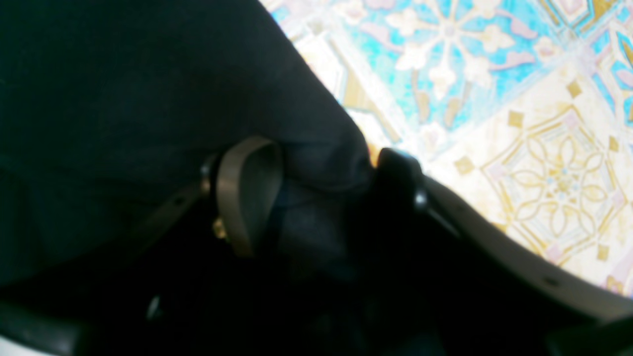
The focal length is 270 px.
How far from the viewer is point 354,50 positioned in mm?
123

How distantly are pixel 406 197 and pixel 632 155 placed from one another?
134 millimetres

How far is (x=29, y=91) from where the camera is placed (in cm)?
11.2

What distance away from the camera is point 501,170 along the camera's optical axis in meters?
0.124

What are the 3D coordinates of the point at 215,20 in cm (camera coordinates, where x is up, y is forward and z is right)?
(7.0, 11.9, -4.5)

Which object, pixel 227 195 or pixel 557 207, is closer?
pixel 227 195

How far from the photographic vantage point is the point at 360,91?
122mm

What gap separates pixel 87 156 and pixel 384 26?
0.464 ft

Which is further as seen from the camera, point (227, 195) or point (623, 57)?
point (623, 57)

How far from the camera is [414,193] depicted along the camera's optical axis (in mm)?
80

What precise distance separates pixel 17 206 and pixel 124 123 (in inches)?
2.16

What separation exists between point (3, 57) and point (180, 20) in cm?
7.5

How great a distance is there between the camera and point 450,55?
0.125 m

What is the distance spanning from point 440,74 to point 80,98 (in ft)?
0.519

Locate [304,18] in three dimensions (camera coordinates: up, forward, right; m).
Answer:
(0.073, 0.123, -0.006)

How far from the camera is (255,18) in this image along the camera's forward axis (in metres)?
0.120

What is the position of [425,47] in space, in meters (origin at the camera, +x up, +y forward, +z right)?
(0.061, 0.125, 0.050)

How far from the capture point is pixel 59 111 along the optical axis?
113 millimetres

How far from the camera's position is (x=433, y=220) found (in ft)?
0.240

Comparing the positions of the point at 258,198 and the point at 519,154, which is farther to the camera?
the point at 519,154
